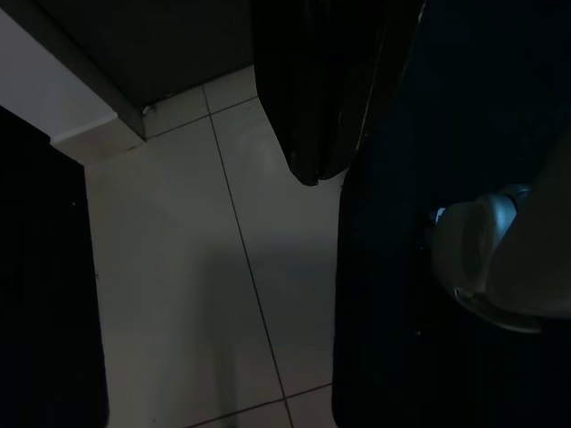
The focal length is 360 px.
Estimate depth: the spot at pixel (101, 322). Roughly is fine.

74 cm

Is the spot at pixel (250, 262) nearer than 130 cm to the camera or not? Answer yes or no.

Yes

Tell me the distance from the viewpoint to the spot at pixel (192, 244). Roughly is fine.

76 cm

